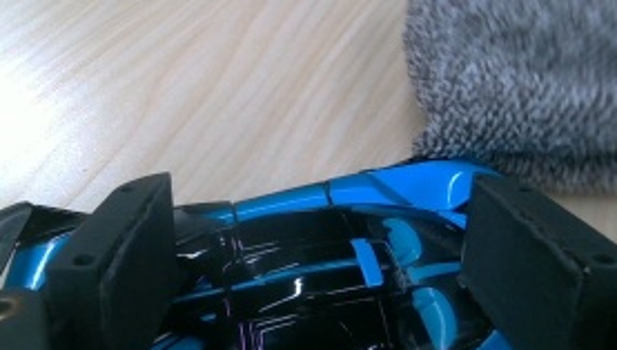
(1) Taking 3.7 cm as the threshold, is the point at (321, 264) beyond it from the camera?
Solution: Yes
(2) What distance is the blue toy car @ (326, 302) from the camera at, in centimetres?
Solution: ~8.7 cm
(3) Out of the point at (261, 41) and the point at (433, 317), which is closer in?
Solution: The point at (433, 317)
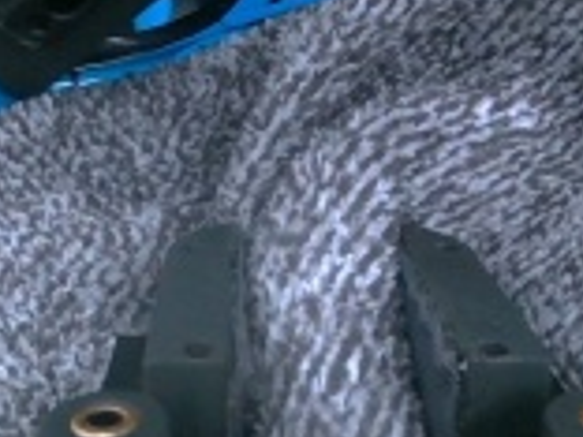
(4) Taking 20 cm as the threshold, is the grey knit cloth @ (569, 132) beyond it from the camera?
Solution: No
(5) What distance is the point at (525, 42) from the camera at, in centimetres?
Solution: ~10.1 cm
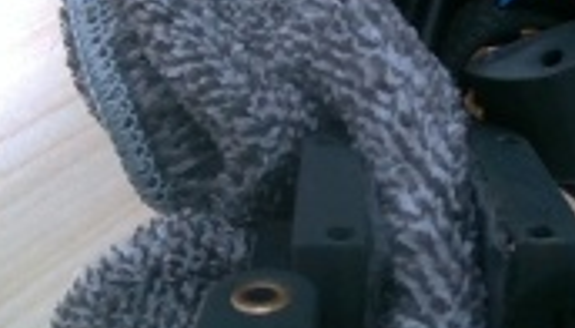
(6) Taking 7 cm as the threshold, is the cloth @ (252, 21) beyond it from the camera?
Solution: Yes
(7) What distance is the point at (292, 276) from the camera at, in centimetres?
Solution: ~7.3 cm
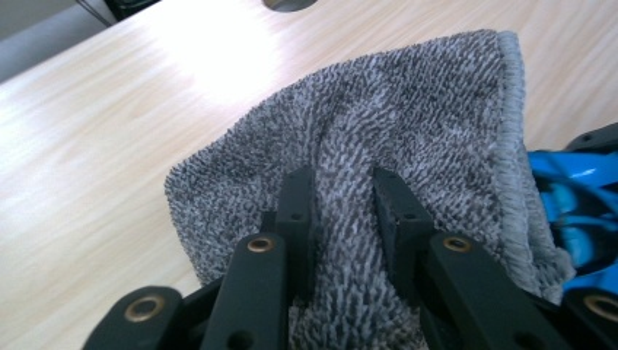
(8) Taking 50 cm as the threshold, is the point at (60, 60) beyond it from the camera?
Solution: No
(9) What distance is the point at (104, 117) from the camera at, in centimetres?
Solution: ~21.1 cm
